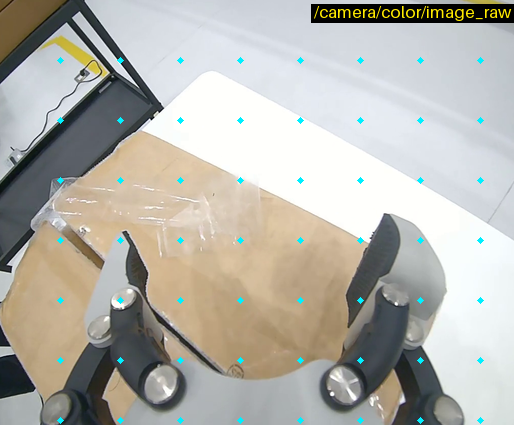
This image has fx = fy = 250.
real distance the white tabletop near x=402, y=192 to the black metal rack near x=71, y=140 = 102.8 cm
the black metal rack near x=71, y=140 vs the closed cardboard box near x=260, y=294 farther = the black metal rack
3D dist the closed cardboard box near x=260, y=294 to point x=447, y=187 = 102.0 cm
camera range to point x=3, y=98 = 179.5 cm
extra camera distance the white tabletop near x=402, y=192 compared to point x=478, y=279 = 5.9 cm
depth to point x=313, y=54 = 130.0 cm
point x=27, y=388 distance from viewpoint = 76.2 cm
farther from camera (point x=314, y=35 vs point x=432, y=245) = point x=314, y=35
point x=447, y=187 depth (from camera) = 89.0 cm
